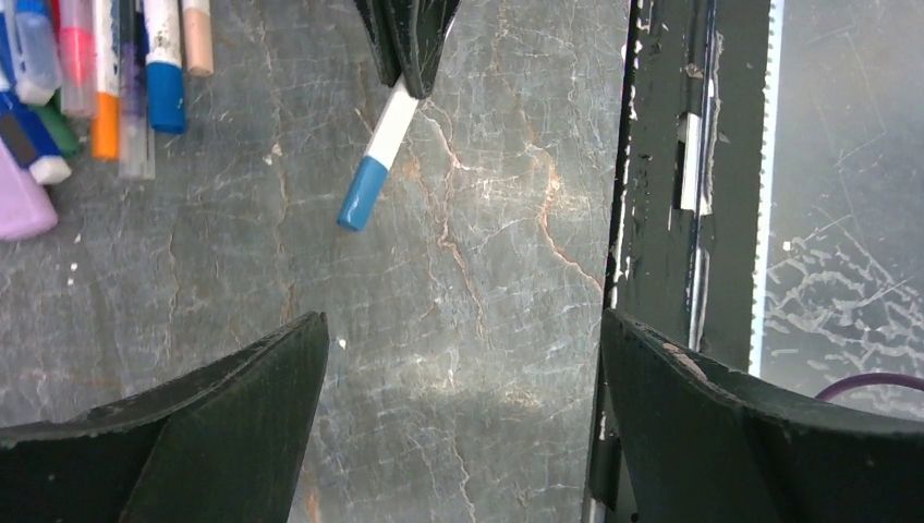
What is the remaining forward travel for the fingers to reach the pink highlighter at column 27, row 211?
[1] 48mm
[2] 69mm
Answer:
[2]
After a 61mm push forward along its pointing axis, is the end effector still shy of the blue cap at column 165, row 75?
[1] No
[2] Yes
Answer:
[2]
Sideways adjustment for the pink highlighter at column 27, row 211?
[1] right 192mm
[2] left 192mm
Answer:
[2]
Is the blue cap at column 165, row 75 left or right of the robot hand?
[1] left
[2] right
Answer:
[1]
